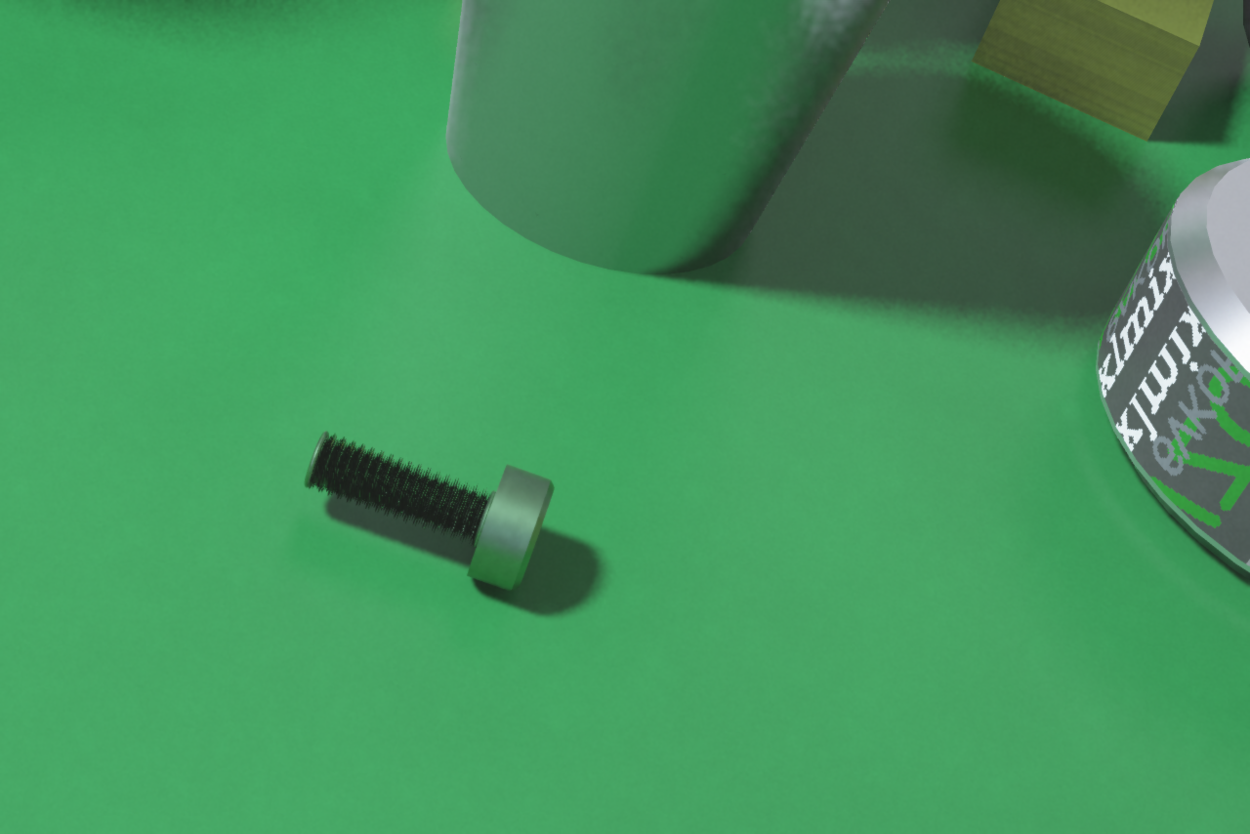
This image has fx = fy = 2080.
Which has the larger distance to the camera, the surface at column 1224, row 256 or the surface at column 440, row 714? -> The surface at column 1224, row 256.
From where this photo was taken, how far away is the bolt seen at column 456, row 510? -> 26.3 centimetres.
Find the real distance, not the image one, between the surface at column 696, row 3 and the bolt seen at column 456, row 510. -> 7.9 centimetres.
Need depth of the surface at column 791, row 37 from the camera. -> 29.4 centimetres.
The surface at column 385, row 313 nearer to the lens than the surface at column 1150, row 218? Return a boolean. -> True
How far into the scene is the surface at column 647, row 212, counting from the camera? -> 31.6 centimetres.
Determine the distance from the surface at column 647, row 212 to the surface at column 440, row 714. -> 9.7 centimetres.
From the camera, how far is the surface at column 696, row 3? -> 28.6 centimetres.
